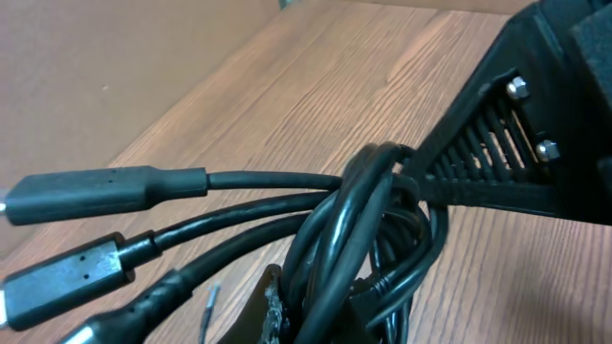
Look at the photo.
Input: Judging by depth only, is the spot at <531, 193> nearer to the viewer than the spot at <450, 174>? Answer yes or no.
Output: yes
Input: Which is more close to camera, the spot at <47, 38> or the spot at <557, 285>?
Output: The spot at <557, 285>.
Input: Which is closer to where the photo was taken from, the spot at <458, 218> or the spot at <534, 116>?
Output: The spot at <534, 116>.
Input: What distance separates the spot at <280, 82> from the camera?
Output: About 61.4 centimetres.
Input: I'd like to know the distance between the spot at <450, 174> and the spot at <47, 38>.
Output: That's roughly 57.7 centimetres.
